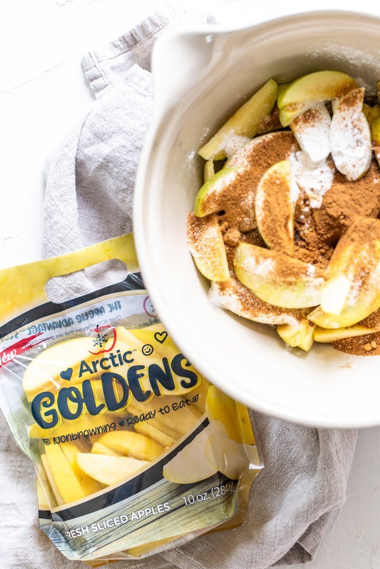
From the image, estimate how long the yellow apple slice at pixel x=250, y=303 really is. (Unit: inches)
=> The estimated length of the yellow apple slice at pixel x=250, y=303 is 2.8 inches.
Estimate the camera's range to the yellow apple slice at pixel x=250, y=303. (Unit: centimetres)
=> From where the picture was taken, the yellow apple slice at pixel x=250, y=303 is about 62.9 centimetres away.
